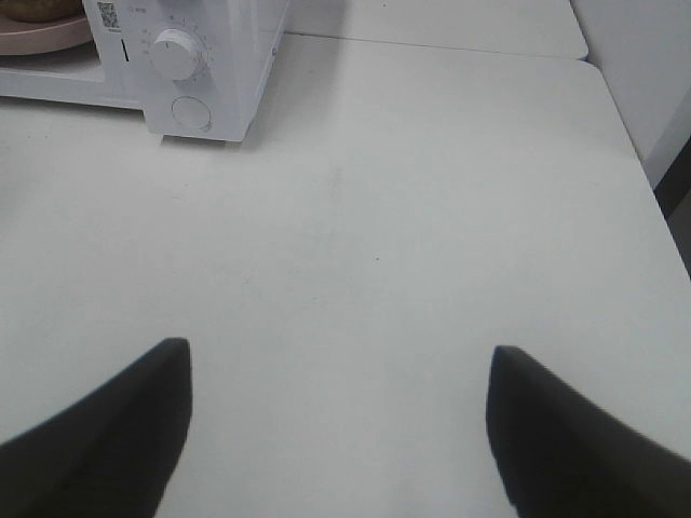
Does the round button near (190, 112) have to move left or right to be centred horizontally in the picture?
right
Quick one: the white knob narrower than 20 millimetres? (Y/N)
N
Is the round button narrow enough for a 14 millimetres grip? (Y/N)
N
